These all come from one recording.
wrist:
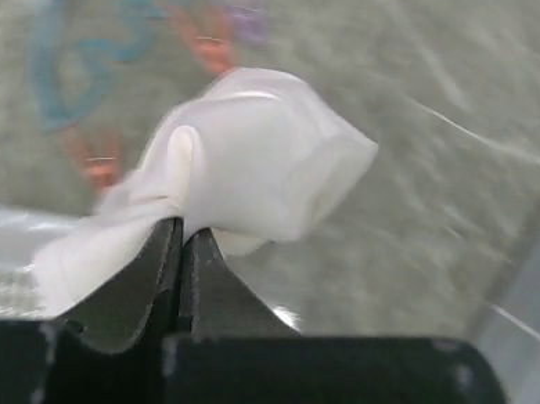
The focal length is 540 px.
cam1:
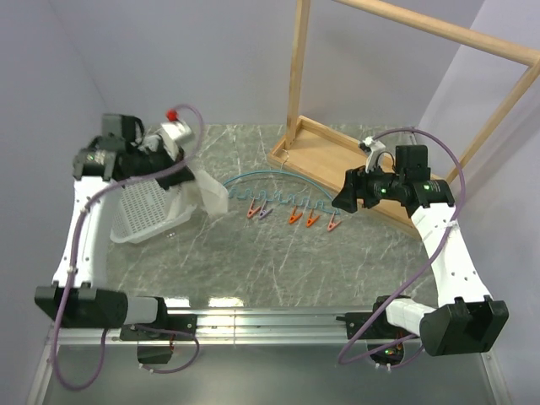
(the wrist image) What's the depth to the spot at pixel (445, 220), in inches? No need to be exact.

19 inches

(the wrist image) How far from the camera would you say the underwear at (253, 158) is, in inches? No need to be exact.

6 inches

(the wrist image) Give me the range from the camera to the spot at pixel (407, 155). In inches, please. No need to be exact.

18 inches

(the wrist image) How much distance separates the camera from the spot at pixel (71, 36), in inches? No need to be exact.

17 inches

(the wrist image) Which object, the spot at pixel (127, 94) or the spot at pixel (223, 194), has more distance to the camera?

The spot at pixel (127, 94)

